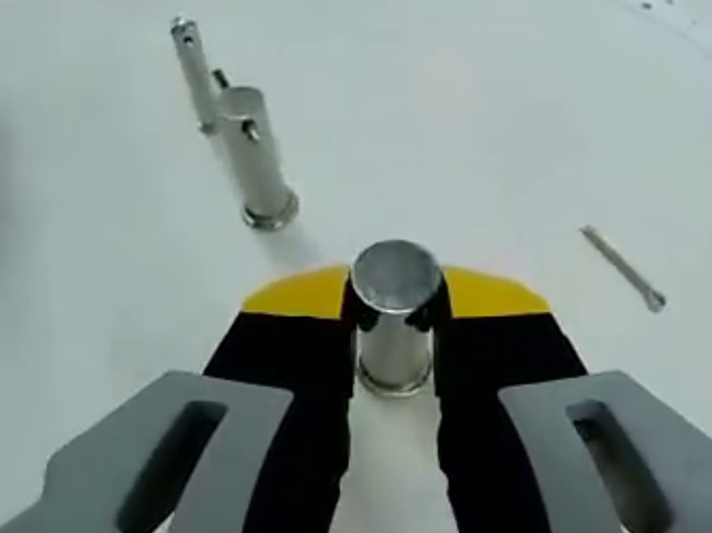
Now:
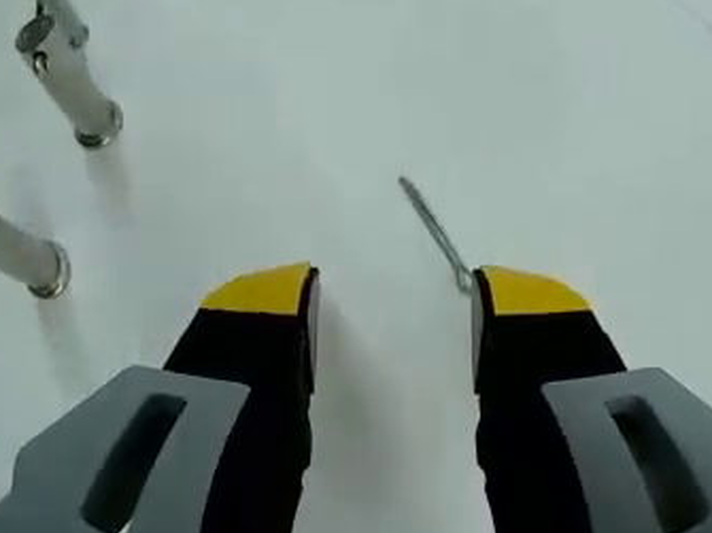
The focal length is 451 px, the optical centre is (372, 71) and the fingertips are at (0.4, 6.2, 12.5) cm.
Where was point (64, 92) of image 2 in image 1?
[255, 166]
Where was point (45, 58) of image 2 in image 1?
[254, 129]
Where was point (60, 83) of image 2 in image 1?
[256, 157]
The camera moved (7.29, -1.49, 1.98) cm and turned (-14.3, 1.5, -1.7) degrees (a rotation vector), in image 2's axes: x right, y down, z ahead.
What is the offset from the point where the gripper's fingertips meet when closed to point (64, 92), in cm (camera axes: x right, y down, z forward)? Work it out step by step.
Match in image 1: (255, 166)
Lens distortion: too large to triangulate
Estimated depth ≈ 14.8 cm
Right of the camera ≈ -12.2 cm
Down from the camera ≈ 0.8 cm
From the fingertips = (right, down, depth) - fingertips = (-12.2, 0.8, 14.8) - (0.4, 6.2, 12.5) = (-12.6, -5.4, 2.3) cm
Between the fingers? no
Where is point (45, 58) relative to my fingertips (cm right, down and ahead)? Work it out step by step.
Match in image 1: (254, 129)
Lens distortion: too large to triangulate
Estimated depth ≈ 13.2 cm
Right of the camera ≈ -11.8 cm
Down from the camera ≈ -0.5 cm
From the fingertips = (right, down, depth) - fingertips = (-11.8, -0.5, 13.2) - (0.4, 6.2, 12.5) = (-12.2, -6.7, 0.7) cm
Between the fingers? no
